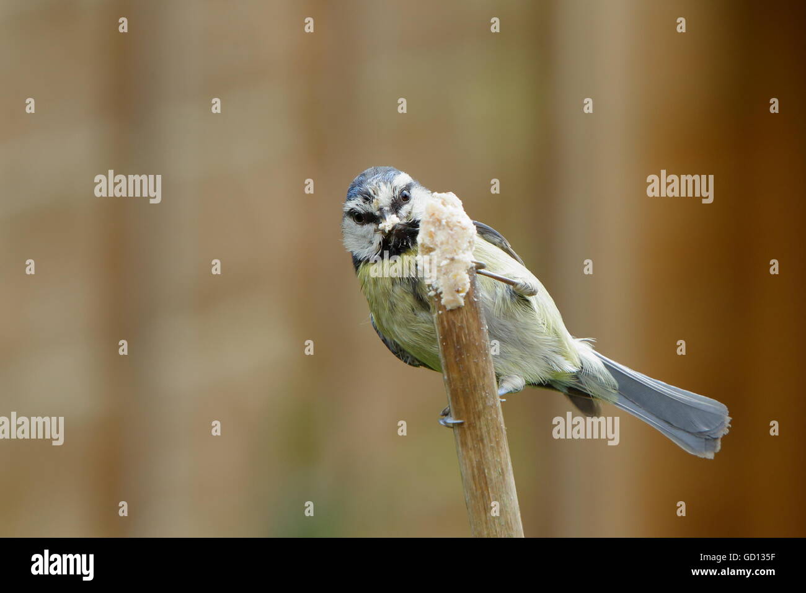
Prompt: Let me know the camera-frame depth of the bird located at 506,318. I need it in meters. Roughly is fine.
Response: Estimated at 0.29 meters.

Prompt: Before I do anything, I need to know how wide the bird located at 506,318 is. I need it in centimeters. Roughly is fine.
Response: The bird located at 506,318: about 5 centimeters.

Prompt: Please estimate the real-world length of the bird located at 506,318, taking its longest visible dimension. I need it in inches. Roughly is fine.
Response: I'd guess 5 inches.

